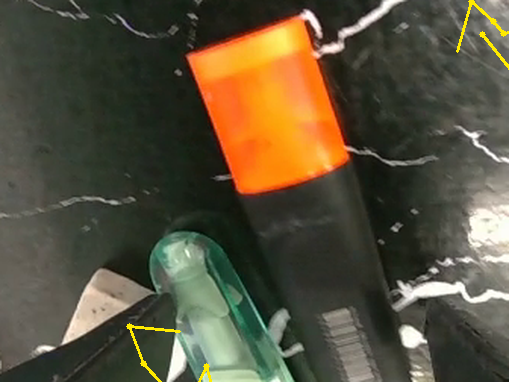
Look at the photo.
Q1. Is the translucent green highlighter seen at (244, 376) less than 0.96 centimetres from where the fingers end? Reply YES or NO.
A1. NO

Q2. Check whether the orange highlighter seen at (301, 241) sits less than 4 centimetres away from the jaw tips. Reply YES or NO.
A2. YES

